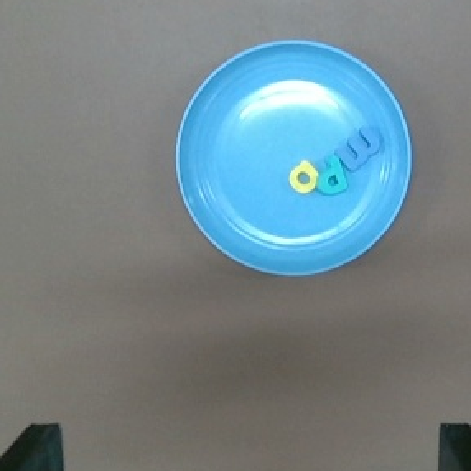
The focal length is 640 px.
1. How broad is the blue plate at (247, 124)?
About 199 mm.
2. please estimate depth for the blue plate at (247, 124)
About 552 mm.
